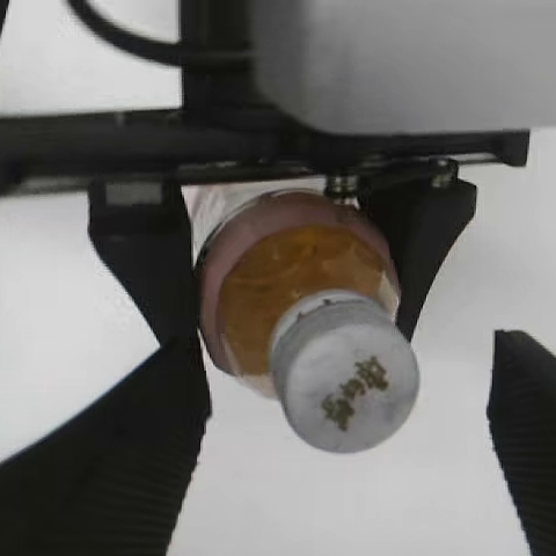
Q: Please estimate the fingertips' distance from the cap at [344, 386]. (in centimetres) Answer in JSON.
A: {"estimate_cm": 1.5}
